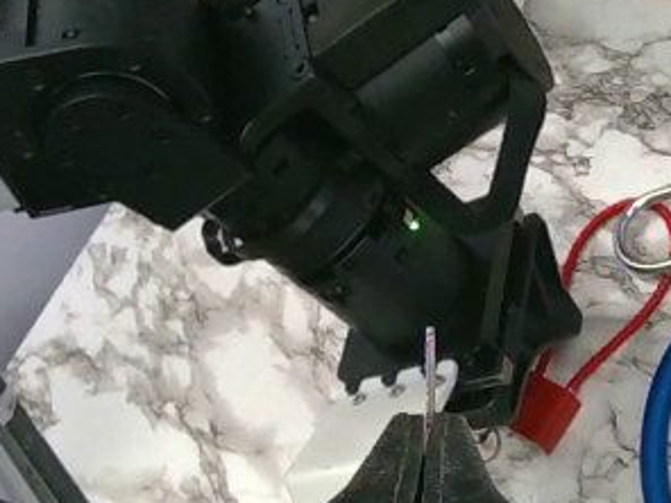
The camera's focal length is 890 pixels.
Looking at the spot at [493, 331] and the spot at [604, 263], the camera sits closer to the spot at [493, 331].
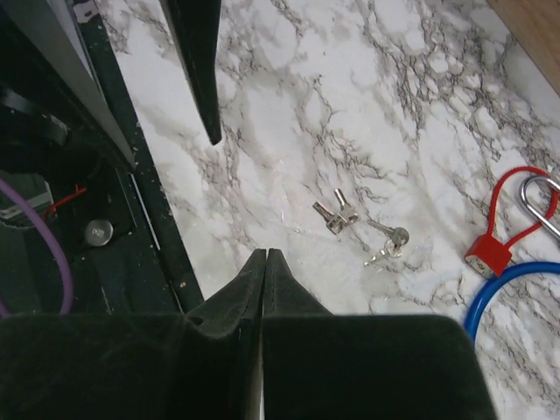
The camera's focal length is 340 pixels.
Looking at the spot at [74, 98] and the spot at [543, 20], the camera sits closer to the spot at [74, 98].
